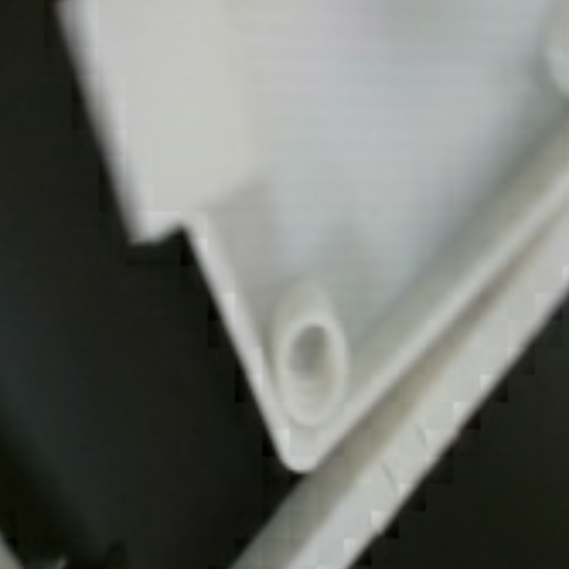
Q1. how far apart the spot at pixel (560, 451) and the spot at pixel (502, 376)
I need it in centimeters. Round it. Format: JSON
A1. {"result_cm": 5}

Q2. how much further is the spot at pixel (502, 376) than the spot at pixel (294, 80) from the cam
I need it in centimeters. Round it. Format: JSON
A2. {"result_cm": 5}

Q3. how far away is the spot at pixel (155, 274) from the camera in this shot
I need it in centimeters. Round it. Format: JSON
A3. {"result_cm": 26}

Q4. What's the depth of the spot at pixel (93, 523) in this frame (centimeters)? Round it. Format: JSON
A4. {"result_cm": 28}

